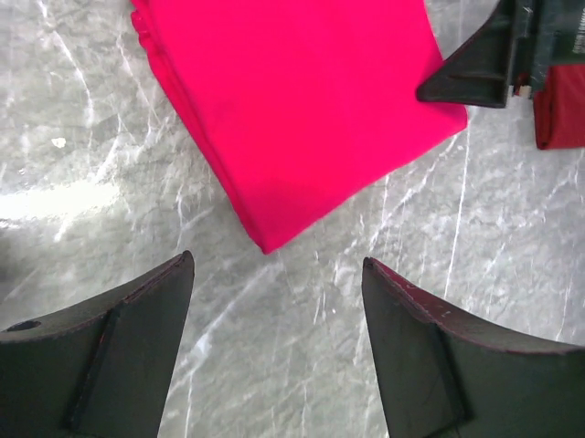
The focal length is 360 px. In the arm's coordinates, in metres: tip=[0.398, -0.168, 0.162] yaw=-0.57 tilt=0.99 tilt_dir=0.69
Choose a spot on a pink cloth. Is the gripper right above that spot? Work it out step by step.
Pink cloth: at (291, 91)
Where the gripper would land: (205, 249)
Gap right in the picture: about 0.057 m
Gap up in the picture: about 0.124 m
Picture right, in the arm's axes = (cos(yaw), sin(yaw)) = (cos(-0.57), sin(-0.57)) = (0.842, -0.540)
Picture up, in the arm's axes = (-sin(yaw), cos(yaw)) = (0.540, 0.842)
Move = gap right * picture right + gap up * picture up = 0.057 * (0.842, -0.540) + 0.124 * (0.540, 0.842) = (0.115, 0.074) m
Goal = tip + move = (0.398, -0.168) + (0.115, 0.074) = (0.513, -0.094) m
Distance to move = sqrt(0.115^2 + 0.074^2) = 0.137 m
Lined up (within 0.02 m)? 0.137 >= 0.02, so no
